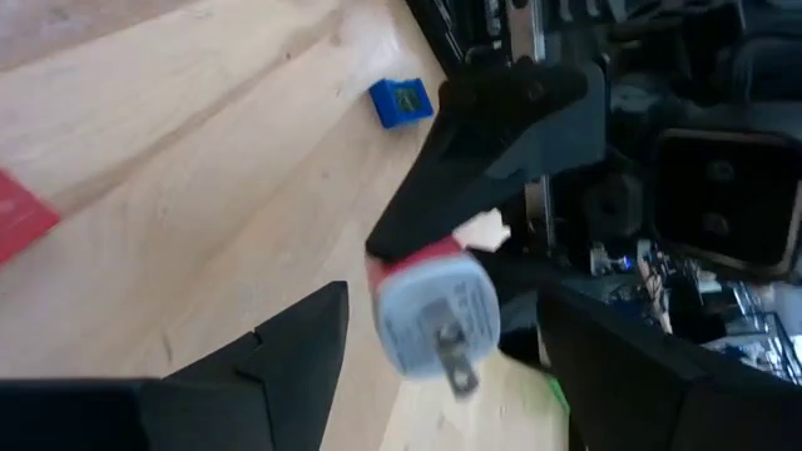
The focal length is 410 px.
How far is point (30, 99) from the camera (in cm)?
13.9
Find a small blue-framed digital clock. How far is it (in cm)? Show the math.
Location: (399, 98)
Edges: (394, 82), (408, 122)
Apparent size = √((408 - 394)² + (122 - 82)²) = 42 px
True size ≈ 3.3 cm
Distance from the camera = focal length · true size / apparent size = 410 · 3.3 / 42 = 32.2 cm
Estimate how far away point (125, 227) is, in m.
0.154
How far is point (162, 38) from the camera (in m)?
0.185
